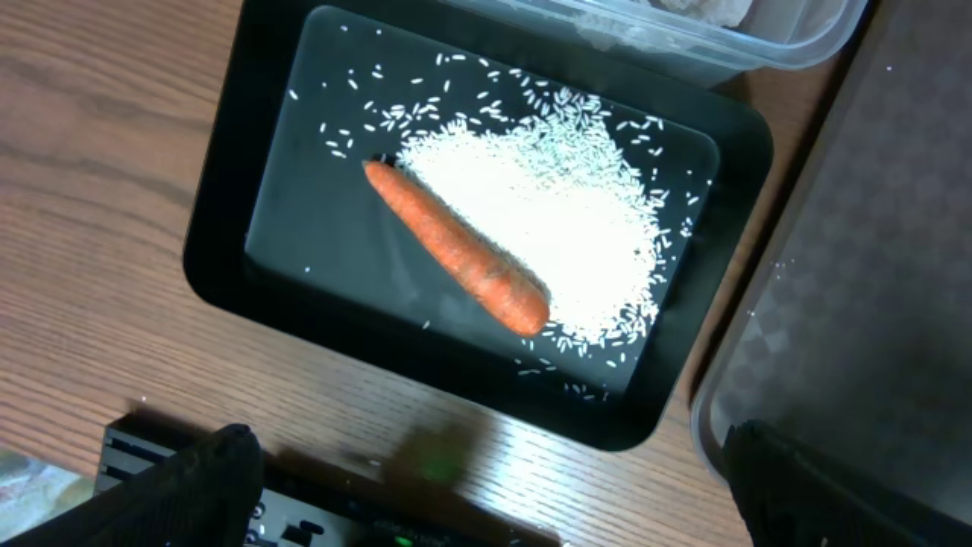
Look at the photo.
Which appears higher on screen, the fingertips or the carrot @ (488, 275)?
the carrot @ (488, 275)

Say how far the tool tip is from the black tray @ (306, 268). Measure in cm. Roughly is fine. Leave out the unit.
24

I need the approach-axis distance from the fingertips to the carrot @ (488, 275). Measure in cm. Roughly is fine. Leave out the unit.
17

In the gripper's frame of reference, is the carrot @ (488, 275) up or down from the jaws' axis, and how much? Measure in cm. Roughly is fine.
down: 5

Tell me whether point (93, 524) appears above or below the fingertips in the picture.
below

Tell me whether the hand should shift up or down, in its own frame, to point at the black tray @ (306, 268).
down

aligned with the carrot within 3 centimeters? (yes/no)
no

